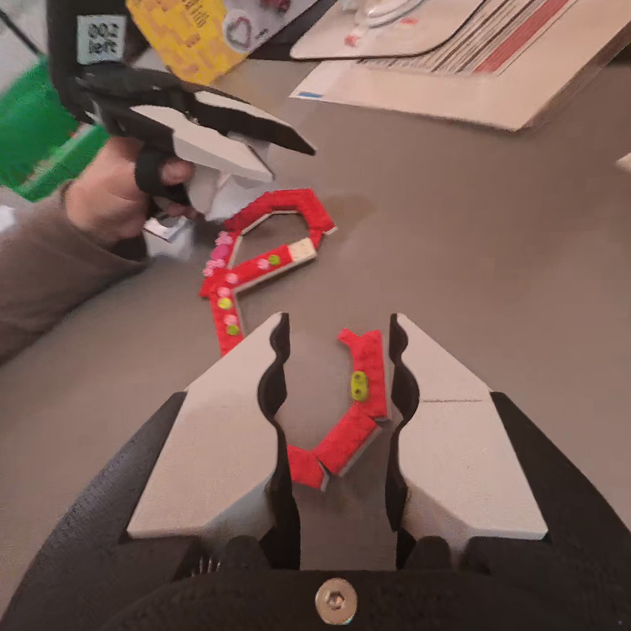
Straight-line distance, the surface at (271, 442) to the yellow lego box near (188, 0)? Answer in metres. About 0.609 m.
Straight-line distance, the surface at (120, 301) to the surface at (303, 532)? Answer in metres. About 0.286 m.
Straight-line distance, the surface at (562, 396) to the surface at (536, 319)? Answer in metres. About 0.041 m.
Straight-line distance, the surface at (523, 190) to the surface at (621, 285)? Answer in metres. About 0.084 m.
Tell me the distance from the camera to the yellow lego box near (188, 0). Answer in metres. About 0.503 m.
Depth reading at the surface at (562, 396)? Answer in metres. About 0.150 m.
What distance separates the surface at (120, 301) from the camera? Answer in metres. About 0.361 m.
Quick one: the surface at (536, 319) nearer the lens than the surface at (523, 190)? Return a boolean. True
